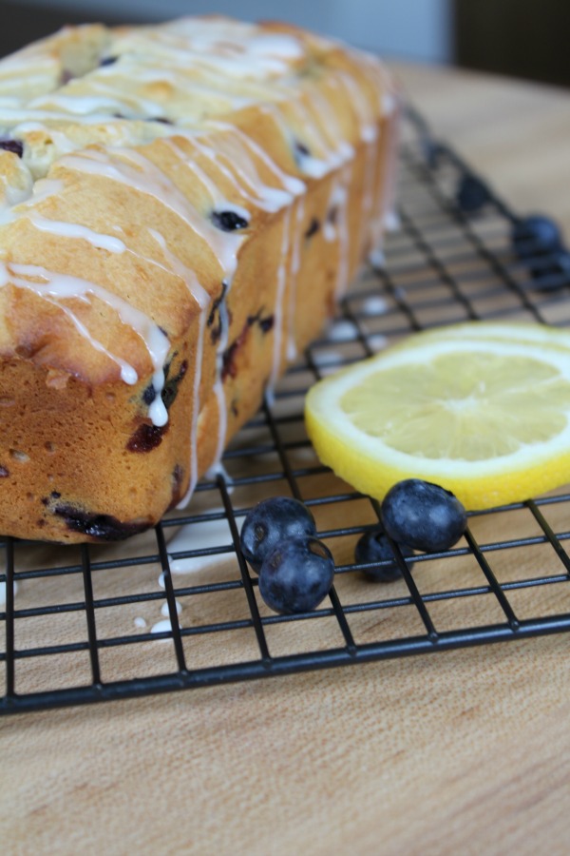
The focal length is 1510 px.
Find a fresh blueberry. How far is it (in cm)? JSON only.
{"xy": [423, 515], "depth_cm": 29.0}
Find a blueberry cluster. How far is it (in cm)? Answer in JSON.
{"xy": [287, 555], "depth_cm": 27.9}
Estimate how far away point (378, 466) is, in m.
0.30
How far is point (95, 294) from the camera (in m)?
0.29
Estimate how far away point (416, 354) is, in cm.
34.3
